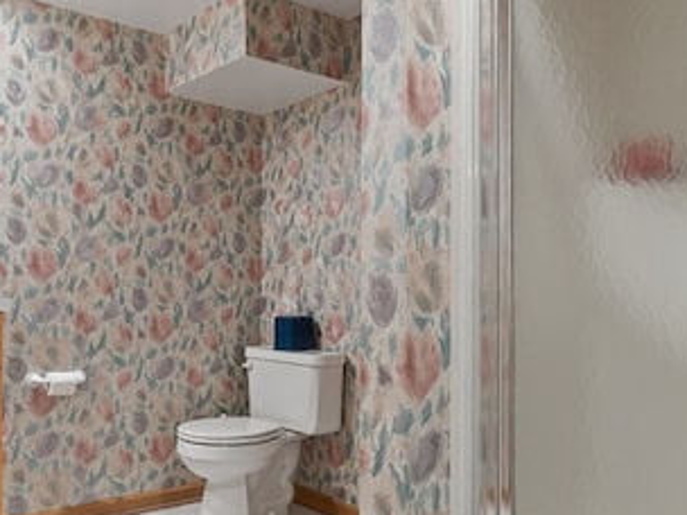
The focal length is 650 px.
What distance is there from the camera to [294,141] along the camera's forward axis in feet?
10.3

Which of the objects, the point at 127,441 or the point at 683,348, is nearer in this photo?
the point at 683,348

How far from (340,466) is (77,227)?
1.52m

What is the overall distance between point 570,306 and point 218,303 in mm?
1995

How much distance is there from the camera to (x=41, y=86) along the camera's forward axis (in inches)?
99.1

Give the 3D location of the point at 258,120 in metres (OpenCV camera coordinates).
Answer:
(-0.44, -0.68, 3.29)

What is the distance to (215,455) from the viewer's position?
2425 millimetres

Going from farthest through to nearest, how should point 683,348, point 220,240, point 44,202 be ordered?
point 220,240 → point 44,202 → point 683,348

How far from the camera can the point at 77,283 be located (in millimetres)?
2588

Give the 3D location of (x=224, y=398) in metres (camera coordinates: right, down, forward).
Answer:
(-0.58, 0.68, 3.06)

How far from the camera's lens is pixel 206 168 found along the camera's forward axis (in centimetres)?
306

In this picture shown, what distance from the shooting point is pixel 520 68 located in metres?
1.45

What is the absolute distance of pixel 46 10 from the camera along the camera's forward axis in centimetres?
255

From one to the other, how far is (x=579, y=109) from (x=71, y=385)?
6.49 ft

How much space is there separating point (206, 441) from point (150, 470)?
55 centimetres

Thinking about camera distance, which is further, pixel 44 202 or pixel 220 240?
pixel 220 240

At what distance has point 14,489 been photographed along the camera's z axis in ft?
7.70

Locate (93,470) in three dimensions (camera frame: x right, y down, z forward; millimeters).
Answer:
(-1064, 910, 2588)

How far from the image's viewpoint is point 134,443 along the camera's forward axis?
8.95 ft

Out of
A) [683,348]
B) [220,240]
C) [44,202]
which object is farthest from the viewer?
[220,240]

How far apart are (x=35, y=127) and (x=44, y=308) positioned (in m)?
0.73

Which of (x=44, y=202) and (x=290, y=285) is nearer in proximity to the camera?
(x=44, y=202)

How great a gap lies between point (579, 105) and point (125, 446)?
7.30 ft
